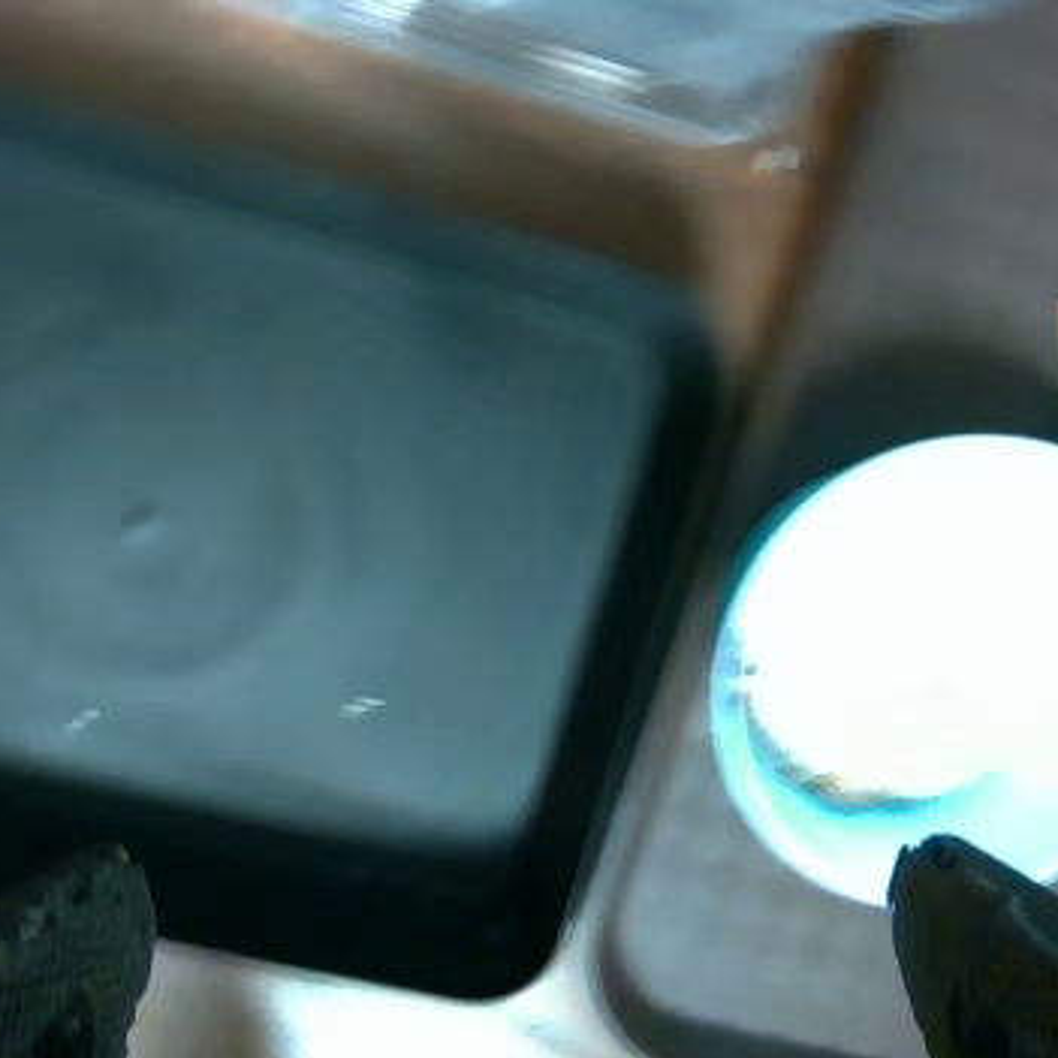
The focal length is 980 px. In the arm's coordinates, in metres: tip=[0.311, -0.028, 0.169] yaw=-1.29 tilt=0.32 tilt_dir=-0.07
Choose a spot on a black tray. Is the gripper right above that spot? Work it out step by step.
Black tray: at (122, 477)
Where the gripper would land: (438, 567)
Offset right in the picture ~ -0.082 m
Offset up in the picture ~ 0.025 m
Picture right, in the arm's axes = (cos(yaw), sin(yaw)) = (cos(-1.29), sin(-1.29)) = (0.277, -0.961)
Picture up, in the arm's axes = (-sin(yaw), cos(yaw)) = (0.961, 0.277)
Move = offset right * picture right + offset up * picture up = -0.082 * (0.277, -0.961) + 0.025 * (0.961, 0.277) = (0.001, 0.086) m
Target = tip + move = (0.311, -0.028) + (0.001, 0.086) = (0.312, 0.058) m
Length of the move = sqrt(0.001**2 + 0.086**2) = 0.086 m
Lined up (within 0.02 m)? 0.086 >= 0.02, so no
